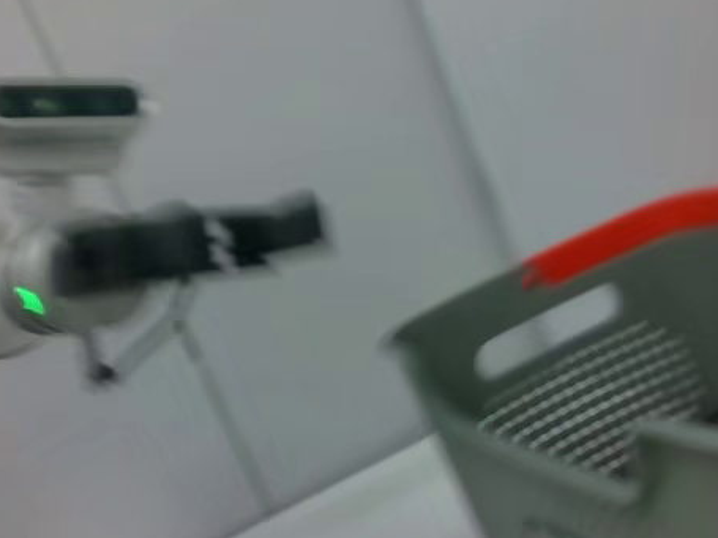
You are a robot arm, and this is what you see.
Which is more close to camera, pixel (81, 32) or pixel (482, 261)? Pixel (81, 32)
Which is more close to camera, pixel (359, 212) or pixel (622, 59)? Pixel (622, 59)
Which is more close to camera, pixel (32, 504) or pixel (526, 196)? Pixel (32, 504)
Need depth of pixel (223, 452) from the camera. 867 mm
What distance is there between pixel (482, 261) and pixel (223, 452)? 311 mm
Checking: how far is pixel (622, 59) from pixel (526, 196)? 208 mm
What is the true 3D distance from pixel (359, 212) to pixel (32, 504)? 390 mm
